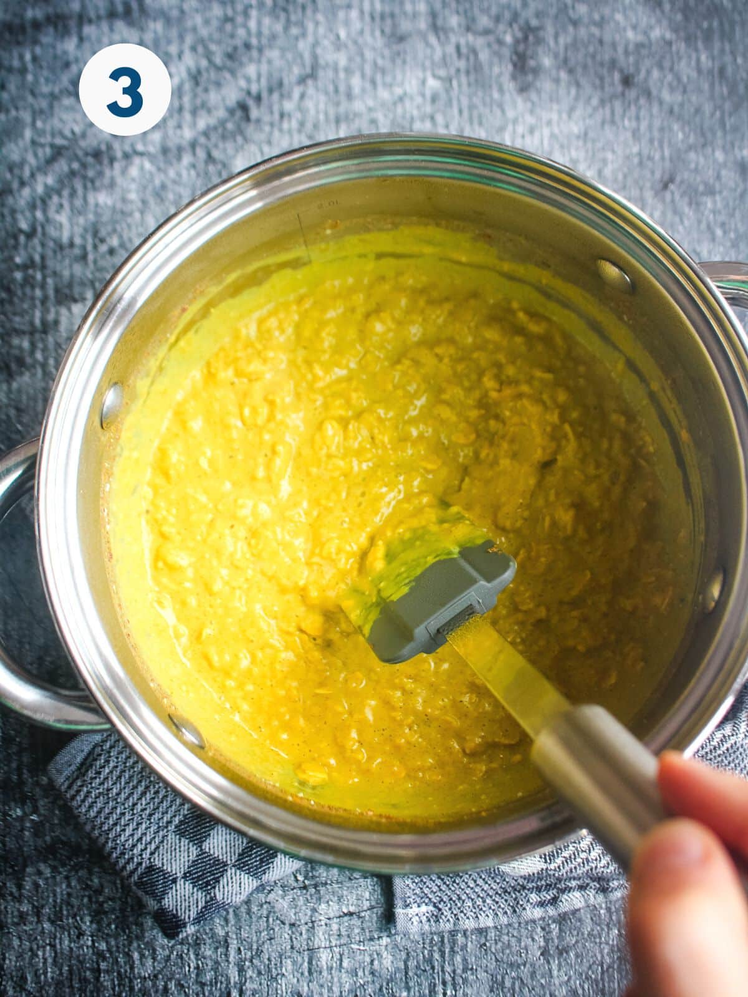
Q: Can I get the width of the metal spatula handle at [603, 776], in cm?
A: 2.5 cm
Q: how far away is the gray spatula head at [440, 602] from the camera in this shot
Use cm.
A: 40.7 cm
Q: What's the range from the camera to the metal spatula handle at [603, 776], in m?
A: 0.304 m
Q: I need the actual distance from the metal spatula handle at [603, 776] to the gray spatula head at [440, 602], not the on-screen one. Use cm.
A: 11.5 cm
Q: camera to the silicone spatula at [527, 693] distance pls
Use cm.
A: 36.9 cm
